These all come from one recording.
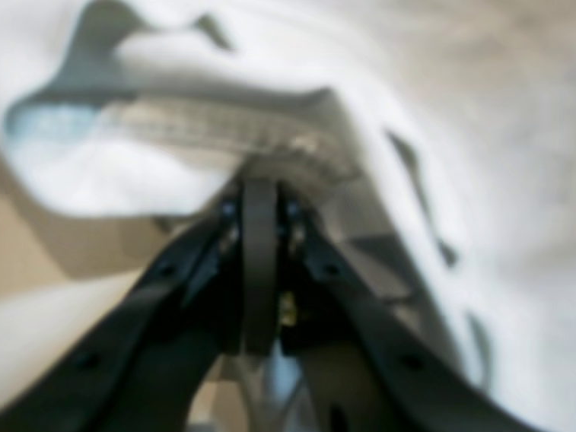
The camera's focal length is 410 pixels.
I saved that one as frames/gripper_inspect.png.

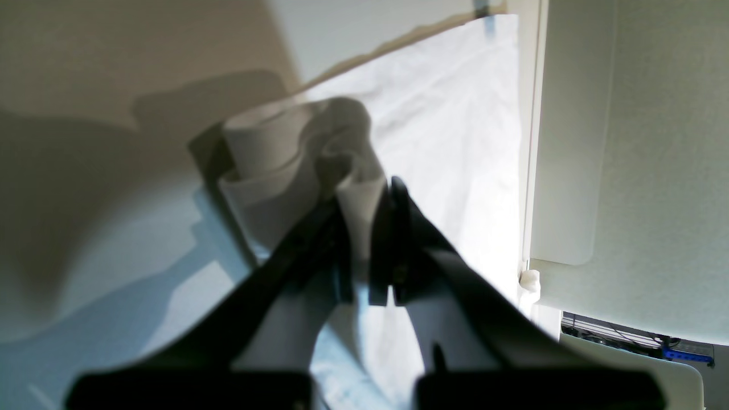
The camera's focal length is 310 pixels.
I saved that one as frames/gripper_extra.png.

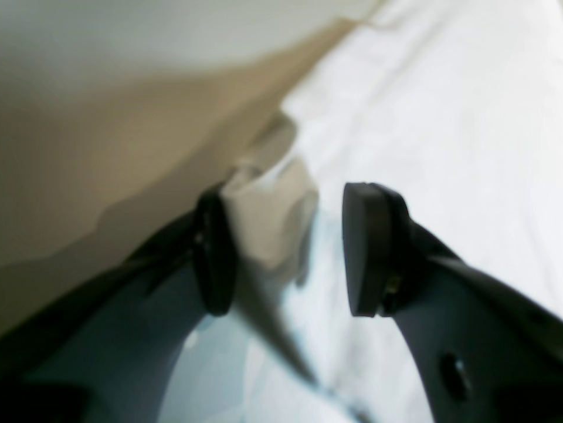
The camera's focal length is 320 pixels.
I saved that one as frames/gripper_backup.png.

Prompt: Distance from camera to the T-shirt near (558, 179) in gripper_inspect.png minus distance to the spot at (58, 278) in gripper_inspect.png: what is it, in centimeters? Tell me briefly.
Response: Around 3.2 centimeters deeper.

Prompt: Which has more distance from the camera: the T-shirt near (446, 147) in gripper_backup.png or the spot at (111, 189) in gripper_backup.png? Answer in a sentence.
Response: The T-shirt near (446, 147) in gripper_backup.png sits farther back.

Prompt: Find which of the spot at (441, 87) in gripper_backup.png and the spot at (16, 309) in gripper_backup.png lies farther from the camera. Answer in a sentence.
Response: I think the spot at (441, 87) in gripper_backup.png.

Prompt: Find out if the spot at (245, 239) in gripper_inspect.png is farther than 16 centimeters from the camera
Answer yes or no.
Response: No

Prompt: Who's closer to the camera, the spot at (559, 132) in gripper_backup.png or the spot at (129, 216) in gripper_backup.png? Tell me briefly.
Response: Closer: the spot at (129, 216) in gripper_backup.png

